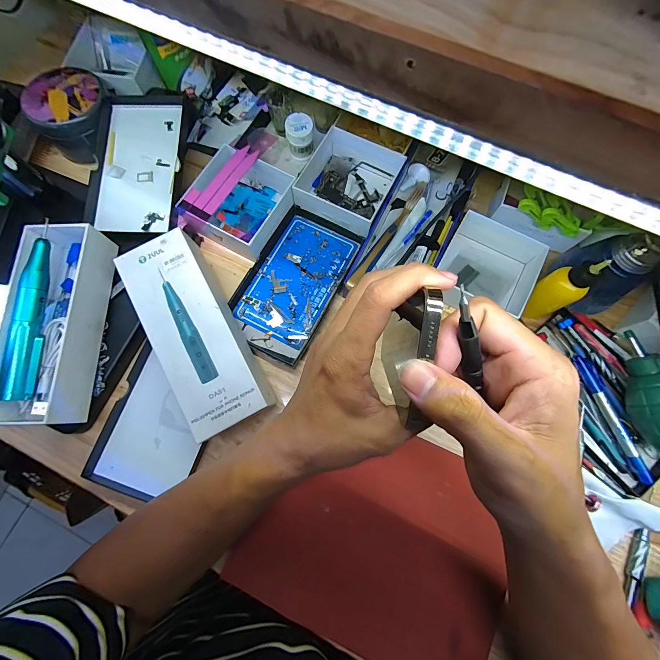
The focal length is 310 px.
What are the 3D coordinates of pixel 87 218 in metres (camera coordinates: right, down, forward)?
(-0.282, -0.130, 0.365)

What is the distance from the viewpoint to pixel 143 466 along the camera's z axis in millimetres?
332

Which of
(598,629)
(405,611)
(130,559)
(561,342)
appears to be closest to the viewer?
(598,629)

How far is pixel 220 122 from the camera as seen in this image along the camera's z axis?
438 millimetres

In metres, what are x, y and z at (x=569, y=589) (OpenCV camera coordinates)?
(0.123, 0.133, 0.161)

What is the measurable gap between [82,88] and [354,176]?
349mm

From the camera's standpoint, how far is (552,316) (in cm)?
36.0

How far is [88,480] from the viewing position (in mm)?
318

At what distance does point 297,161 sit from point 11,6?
43.1 cm

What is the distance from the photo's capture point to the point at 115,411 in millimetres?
333

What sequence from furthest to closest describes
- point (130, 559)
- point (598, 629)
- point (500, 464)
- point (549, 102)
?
point (130, 559), point (598, 629), point (500, 464), point (549, 102)

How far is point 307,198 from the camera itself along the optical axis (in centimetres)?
37.9

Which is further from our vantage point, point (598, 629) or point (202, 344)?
point (202, 344)

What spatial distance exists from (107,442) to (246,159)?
0.35m

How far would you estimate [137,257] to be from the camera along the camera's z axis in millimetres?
309

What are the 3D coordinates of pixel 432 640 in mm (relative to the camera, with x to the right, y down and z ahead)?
(93, 282, 286)

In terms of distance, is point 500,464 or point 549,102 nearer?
point 549,102

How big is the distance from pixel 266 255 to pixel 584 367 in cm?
37.3

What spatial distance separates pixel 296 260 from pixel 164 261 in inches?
5.59

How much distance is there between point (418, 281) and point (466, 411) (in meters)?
0.07

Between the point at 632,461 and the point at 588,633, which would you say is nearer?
the point at 588,633

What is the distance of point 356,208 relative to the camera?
0.40 metres

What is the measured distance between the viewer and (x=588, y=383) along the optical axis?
330 mm
